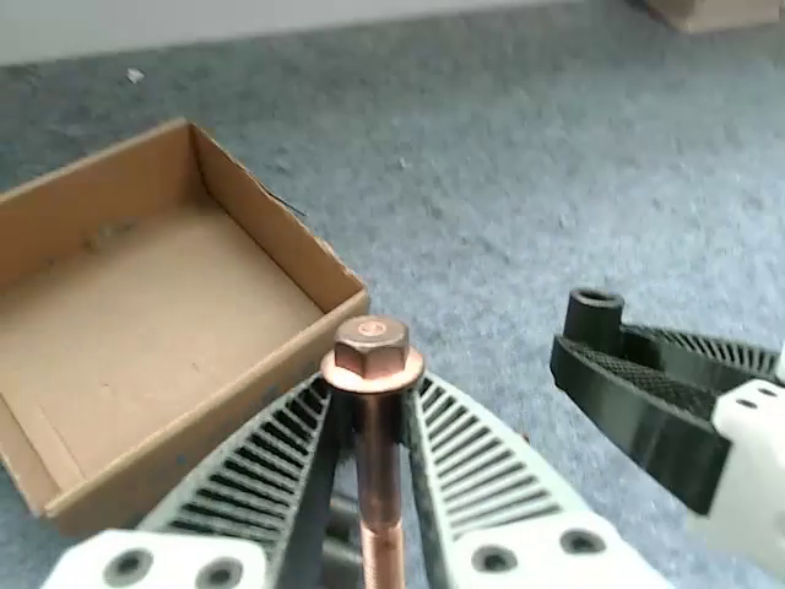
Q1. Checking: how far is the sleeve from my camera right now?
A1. 185 millimeters

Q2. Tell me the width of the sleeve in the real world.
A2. 19 millimeters

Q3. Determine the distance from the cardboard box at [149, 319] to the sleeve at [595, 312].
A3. 225 millimeters

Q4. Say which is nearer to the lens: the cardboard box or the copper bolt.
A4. the copper bolt

